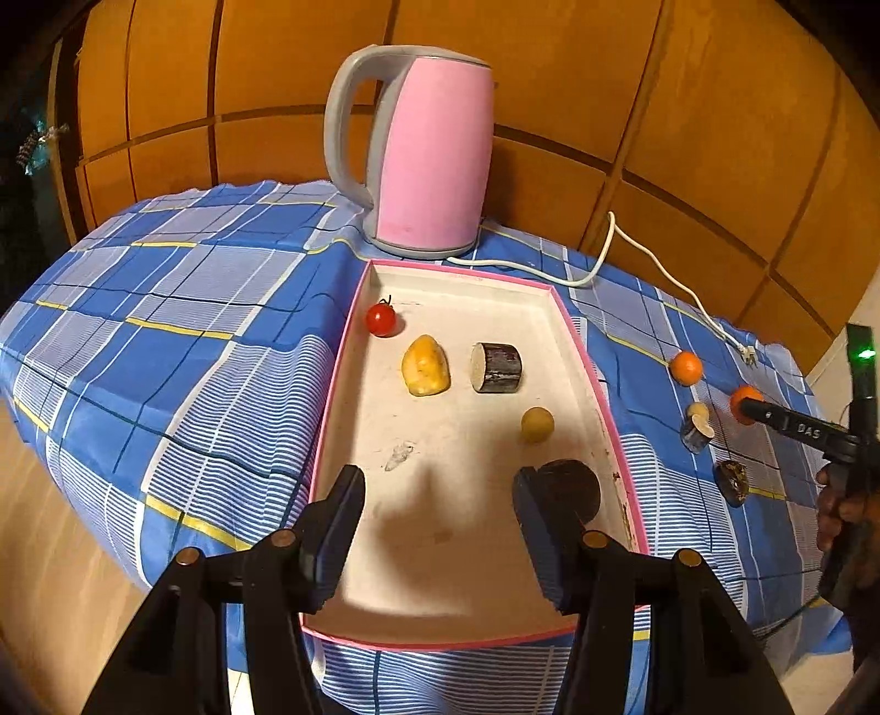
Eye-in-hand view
width across the yellow fruit @ (423, 368) ... 3 cm
closer to camera (the tray vs the yellow fruit @ (423, 368)) ... The tray
